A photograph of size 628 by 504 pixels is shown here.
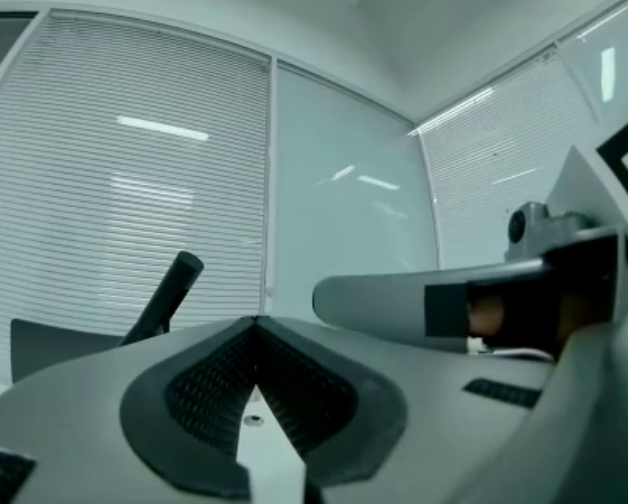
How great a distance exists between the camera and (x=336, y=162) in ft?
3.840

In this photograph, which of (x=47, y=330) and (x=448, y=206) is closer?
(x=47, y=330)

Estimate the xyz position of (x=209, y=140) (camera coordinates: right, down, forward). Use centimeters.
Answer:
(-40.3, -43.8, 78.9)

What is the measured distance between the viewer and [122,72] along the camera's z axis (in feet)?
1.819

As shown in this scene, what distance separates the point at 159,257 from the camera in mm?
671

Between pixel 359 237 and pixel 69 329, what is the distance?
4.108 ft

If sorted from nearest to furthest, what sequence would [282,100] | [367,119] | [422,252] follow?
1. [282,100]
2. [367,119]
3. [422,252]

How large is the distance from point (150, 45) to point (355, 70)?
1.338 metres

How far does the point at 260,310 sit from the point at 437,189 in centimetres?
151.0

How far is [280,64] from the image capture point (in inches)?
40.32

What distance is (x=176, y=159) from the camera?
70.9 centimetres

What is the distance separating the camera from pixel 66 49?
14.89 inches

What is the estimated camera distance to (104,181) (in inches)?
21.85

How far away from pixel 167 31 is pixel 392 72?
5.919 ft

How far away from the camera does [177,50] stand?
699mm

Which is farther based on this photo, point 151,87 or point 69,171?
point 151,87

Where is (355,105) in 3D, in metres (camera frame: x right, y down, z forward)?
(0.305, -0.911, 1.340)

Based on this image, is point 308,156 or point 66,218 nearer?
point 66,218

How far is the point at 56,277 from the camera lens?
46.1cm

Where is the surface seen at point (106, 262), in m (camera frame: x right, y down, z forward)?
(-0.643, 0.063, 0.565)

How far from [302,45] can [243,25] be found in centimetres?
39.8

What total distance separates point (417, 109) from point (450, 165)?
0.544m

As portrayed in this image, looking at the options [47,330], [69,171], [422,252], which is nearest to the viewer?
[47,330]
